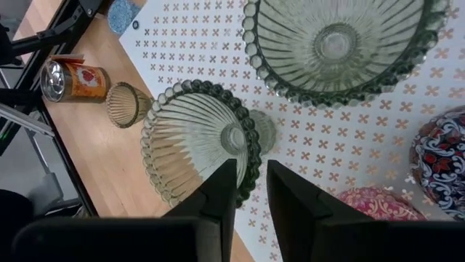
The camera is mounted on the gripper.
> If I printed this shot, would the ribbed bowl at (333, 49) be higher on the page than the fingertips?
yes
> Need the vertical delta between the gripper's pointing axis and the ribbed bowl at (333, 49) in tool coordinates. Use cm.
5.2 centimeters up
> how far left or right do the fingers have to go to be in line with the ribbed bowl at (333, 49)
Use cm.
4.7 centimeters to the right
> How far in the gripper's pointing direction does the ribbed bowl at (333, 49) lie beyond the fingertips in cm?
4.5 centimeters
